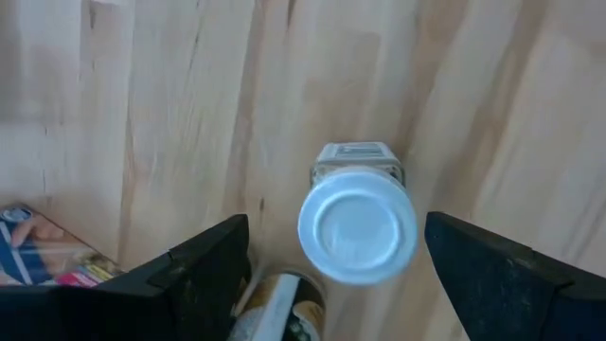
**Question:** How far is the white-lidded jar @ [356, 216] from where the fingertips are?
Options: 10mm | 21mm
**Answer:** 10mm

